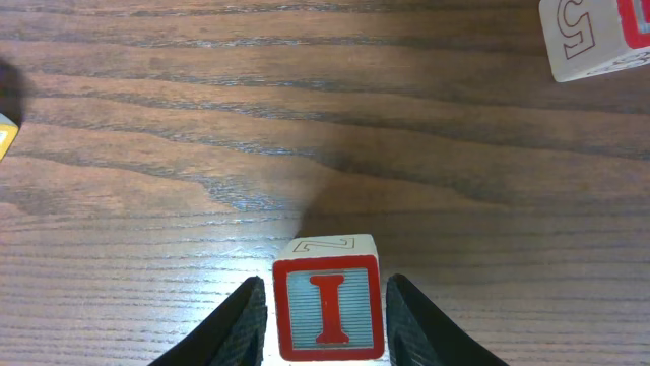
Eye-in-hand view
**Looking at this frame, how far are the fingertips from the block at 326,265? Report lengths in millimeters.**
The block at 326,265 is 13 mm away.

